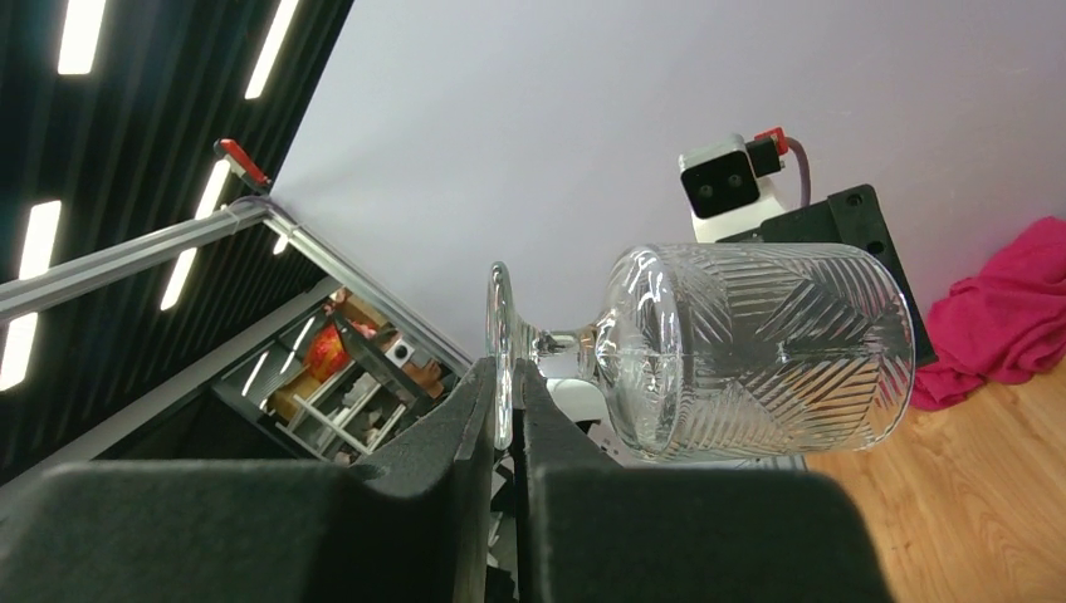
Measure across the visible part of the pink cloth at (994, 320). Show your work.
Real size: about 13.2 cm
Edge pixels: (963, 280), (1034, 372)
Size in pixels = sqrt((1034 - 963)^2 + (372 - 280)^2) = 116 px
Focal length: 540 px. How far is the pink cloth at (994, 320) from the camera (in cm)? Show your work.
Distance from the camera = focal length * real size / size in pixels = 540 * 13.2 / 116 = 61.4 cm
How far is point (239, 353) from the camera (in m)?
4.17
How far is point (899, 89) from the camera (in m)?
0.64
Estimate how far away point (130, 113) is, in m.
2.11
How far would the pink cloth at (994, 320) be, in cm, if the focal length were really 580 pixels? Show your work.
Distance from the camera = focal length * real size / size in pixels = 580 * 13.2 / 116 = 66.0 cm
